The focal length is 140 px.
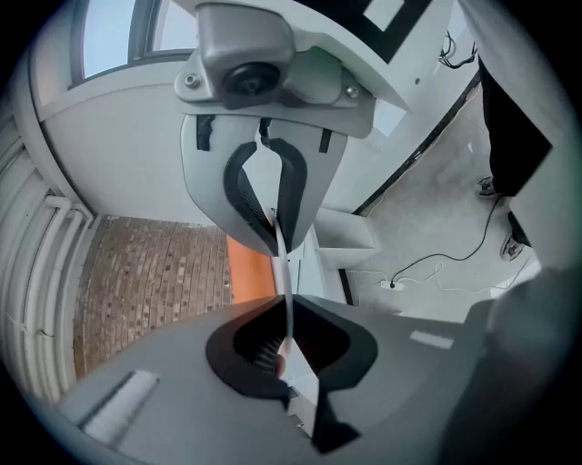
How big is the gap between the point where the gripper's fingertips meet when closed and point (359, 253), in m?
0.98

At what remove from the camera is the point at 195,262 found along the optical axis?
0.91 m

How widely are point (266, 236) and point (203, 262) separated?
1.08m

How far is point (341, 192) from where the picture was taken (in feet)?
3.13

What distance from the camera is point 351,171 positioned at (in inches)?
31.60

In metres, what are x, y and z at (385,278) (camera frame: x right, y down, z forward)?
(0.727, 0.358, 0.910)

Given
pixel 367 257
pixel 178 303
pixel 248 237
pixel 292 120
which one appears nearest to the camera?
pixel 292 120

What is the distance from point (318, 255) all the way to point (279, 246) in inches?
22.60

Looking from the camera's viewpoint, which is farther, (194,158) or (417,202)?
(417,202)

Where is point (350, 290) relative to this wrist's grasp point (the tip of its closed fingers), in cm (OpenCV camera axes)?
(56.6, 50.7, 109.1)

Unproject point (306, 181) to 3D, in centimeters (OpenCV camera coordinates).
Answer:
(1.2, -3.7, 9.5)

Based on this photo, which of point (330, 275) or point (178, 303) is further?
point (330, 275)

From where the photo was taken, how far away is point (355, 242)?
3.331ft

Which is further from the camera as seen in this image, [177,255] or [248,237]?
[177,255]

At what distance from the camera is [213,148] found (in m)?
0.07

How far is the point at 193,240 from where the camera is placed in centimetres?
98.3

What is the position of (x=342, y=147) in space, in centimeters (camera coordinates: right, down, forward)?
(3.7, -6.1, 8.7)

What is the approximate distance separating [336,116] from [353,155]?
32.11 inches

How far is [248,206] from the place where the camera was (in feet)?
0.33

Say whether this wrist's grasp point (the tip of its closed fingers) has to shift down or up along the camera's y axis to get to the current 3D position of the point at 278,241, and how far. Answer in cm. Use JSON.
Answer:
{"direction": "up", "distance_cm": 4.6}

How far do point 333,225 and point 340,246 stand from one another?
183mm

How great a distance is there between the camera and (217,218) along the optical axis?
0.308ft

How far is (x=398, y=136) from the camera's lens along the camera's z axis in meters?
0.59

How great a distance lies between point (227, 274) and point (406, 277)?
1301 mm

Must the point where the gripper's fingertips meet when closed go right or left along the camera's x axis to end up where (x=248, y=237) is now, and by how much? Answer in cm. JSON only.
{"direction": "left", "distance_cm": 4.1}

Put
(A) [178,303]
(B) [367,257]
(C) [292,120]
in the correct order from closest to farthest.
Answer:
1. (C) [292,120]
2. (A) [178,303]
3. (B) [367,257]

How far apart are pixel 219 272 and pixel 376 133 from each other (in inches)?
53.94
